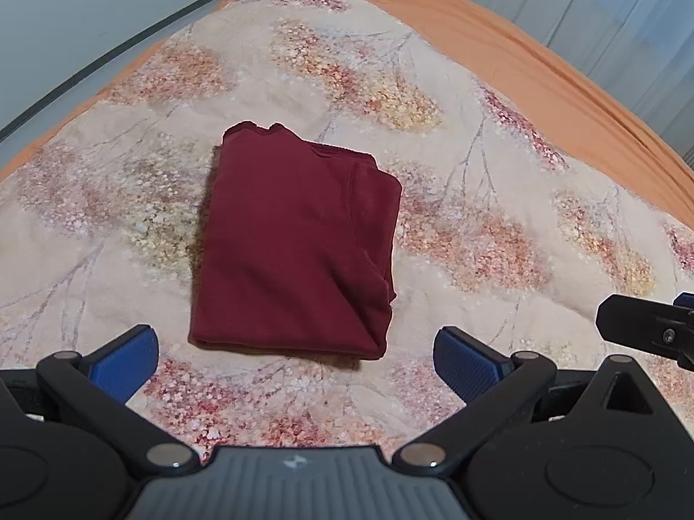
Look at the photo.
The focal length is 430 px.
Grasp planning: width of the dark red garment near (296, 261)?
=> About 19.8 centimetres, judging by the image.
camera to the orange sheet near (565, 106) distance pls
=> About 104.0 centimetres from the camera.
Is the floral bedspread near (513, 237) nearer to the camera than the dark red garment near (296, 261), or the other way round?
=> The dark red garment, by the look of it.
